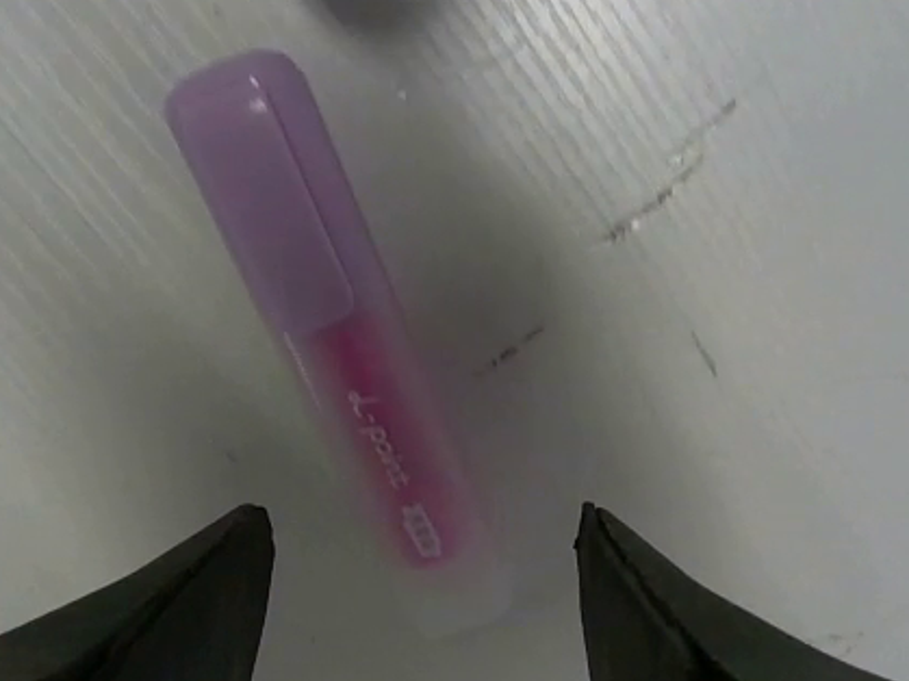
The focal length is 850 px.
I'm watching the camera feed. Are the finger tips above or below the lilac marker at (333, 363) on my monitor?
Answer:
Below.
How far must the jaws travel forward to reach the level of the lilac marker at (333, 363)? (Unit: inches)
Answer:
About 1.1 in.
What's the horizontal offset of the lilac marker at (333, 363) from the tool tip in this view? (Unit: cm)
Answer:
Left by 1.7 cm.
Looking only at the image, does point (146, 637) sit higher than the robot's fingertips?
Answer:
No.
